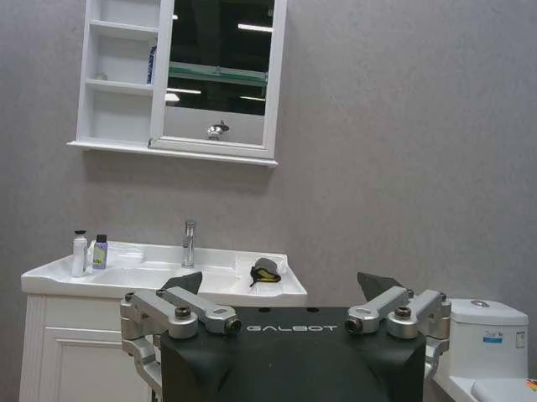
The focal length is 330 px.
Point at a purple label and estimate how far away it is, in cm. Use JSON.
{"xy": [99, 252], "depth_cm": 116.1}
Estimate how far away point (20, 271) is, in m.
1.334
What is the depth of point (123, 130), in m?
1.347
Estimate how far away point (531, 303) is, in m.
1.481
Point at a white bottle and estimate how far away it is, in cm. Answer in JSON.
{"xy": [80, 254], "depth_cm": 104.7}
